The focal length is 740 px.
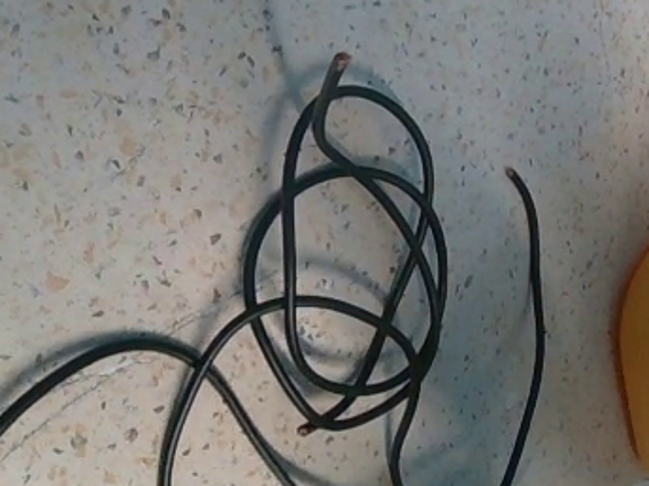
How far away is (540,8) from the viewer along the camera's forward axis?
268mm

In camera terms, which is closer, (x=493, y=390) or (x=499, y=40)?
(x=499, y=40)

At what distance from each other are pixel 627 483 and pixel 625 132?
0.185 metres

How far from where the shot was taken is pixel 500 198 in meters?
0.271

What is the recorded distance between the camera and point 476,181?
260mm

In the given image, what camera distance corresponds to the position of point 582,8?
286mm

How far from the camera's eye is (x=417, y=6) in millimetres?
226

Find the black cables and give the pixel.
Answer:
[351,398]

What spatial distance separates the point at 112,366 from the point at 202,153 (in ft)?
0.186

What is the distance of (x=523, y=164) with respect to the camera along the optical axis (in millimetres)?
277

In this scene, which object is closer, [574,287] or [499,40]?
[499,40]

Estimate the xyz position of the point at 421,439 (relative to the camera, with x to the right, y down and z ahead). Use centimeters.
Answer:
(3.4, 7.0, 26.2)

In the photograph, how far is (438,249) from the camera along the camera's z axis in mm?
235

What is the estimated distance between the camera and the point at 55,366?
16.6 centimetres

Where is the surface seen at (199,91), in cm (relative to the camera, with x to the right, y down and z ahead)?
(-3.1, -3.7, 18.0)

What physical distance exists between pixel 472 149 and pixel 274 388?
0.108 m

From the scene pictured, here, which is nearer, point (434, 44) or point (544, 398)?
point (434, 44)

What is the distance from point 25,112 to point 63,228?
0.027m
